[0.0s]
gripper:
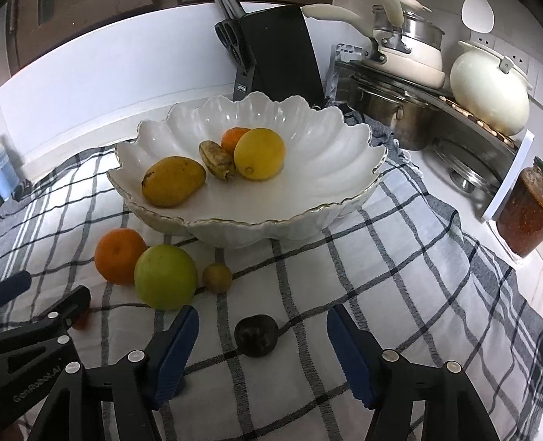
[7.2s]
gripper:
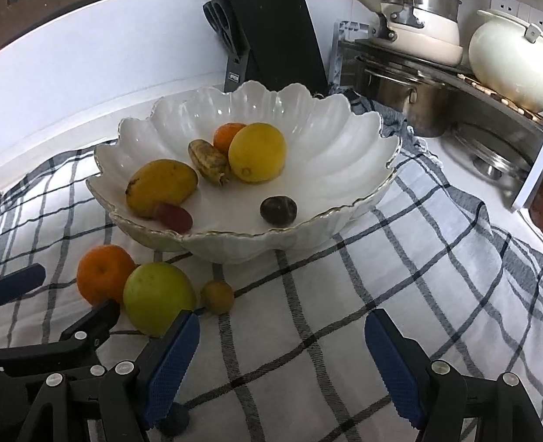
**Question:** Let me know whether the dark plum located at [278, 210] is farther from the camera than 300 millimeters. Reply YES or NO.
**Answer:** NO.

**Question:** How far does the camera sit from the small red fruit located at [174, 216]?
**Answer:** 203 millimeters.

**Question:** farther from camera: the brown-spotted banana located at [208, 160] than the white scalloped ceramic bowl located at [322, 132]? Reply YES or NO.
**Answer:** NO.

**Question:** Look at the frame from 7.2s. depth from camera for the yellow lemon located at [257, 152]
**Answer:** 238 millimeters.

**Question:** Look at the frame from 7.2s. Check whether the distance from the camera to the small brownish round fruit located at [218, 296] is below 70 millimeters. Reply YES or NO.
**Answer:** NO.

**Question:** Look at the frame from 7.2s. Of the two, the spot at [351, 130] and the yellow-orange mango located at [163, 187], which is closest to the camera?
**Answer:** The yellow-orange mango located at [163, 187].

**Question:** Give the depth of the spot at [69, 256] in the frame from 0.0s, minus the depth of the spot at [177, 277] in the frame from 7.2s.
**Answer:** 34 millimeters.

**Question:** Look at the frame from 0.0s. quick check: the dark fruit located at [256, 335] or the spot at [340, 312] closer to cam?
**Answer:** The spot at [340, 312].

